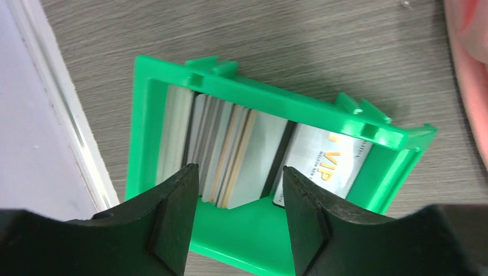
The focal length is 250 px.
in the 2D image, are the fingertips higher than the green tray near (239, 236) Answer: Yes.
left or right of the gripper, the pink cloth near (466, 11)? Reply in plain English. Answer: Right, judging by the image.
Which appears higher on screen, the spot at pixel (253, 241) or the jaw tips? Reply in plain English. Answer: The jaw tips are higher in the picture.
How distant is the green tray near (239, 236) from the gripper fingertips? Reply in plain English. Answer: My estimate: 0.056 m.
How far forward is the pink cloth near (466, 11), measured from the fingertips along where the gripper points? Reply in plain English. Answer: 0.066 m ahead.
